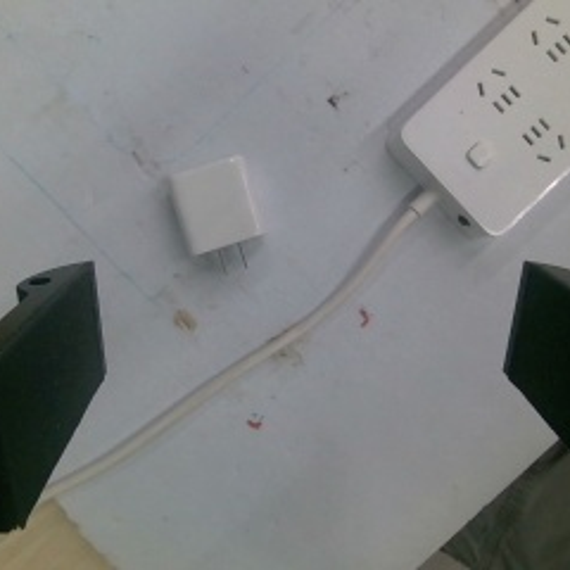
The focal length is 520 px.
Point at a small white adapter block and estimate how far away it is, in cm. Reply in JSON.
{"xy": [212, 195], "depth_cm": 30.3}
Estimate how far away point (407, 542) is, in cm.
33.1
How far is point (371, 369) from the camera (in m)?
0.327
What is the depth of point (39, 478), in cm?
8.1
